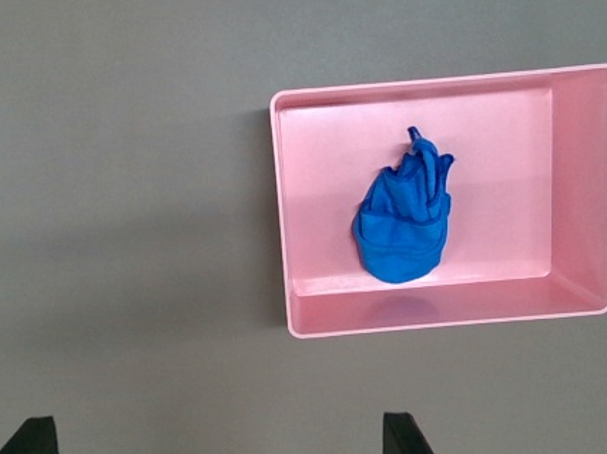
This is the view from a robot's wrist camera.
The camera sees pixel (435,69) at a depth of 0.603 m.
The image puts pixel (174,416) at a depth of 0.661 m.
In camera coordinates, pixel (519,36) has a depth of 0.602 m.
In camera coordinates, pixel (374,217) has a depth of 0.613 m.
